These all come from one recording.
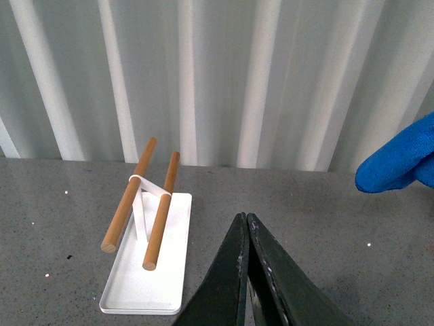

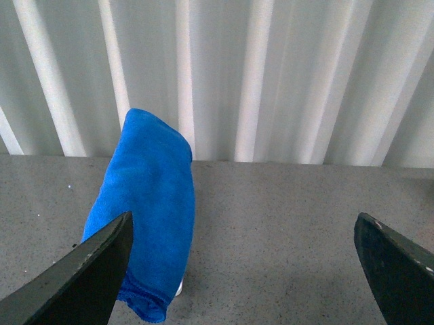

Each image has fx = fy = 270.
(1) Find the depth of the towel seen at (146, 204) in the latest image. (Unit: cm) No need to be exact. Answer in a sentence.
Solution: It's 31 cm away.
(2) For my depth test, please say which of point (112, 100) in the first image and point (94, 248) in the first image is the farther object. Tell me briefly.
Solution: Looks like point (112, 100) in the first image.
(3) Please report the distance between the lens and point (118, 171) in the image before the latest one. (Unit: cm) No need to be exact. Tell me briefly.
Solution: 63 cm, roughly.
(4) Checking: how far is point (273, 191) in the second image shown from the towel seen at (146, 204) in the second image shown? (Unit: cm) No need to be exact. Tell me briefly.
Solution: About 35 cm.
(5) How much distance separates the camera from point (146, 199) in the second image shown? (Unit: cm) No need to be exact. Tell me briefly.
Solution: About 32 cm.
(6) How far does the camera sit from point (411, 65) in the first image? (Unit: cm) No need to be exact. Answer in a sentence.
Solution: It's 52 cm away.
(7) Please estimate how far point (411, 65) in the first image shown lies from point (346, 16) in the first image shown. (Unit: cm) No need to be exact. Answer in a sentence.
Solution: I'd say 16 cm.
